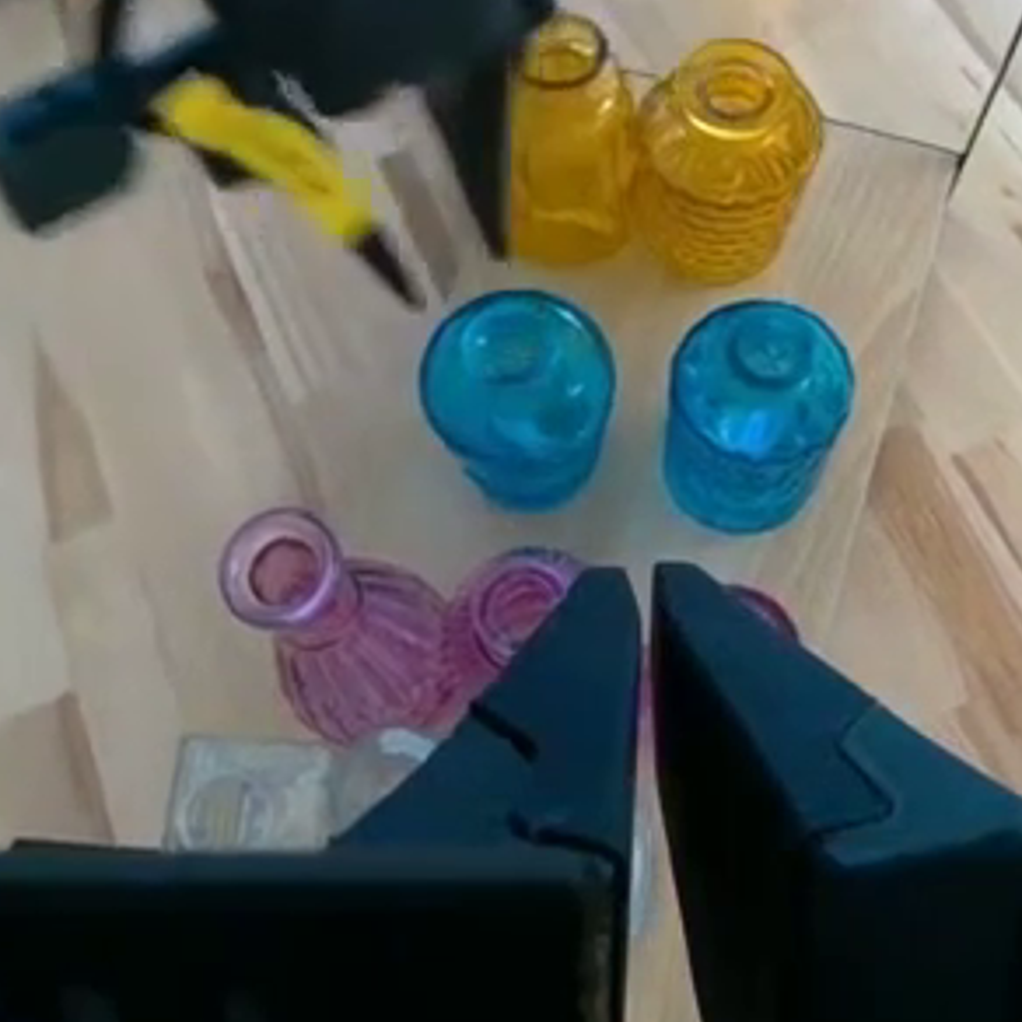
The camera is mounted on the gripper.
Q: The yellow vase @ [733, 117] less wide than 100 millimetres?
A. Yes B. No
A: A.
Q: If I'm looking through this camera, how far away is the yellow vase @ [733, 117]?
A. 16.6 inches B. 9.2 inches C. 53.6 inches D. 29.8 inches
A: A.
